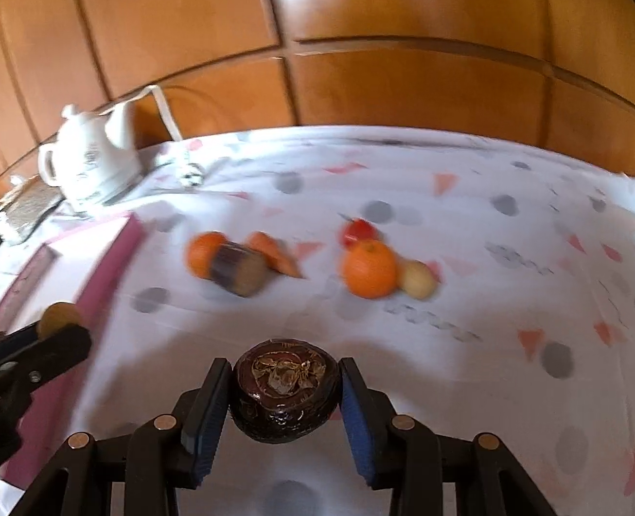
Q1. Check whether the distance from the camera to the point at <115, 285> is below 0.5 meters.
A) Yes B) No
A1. A

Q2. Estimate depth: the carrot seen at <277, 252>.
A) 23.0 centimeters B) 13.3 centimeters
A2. A

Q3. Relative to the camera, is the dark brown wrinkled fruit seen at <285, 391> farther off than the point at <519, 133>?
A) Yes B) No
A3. B

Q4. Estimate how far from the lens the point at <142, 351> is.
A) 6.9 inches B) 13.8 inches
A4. A

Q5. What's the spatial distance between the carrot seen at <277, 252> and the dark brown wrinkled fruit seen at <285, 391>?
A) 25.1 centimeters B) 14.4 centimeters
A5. B

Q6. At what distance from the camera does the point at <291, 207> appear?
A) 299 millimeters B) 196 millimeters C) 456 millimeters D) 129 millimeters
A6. A

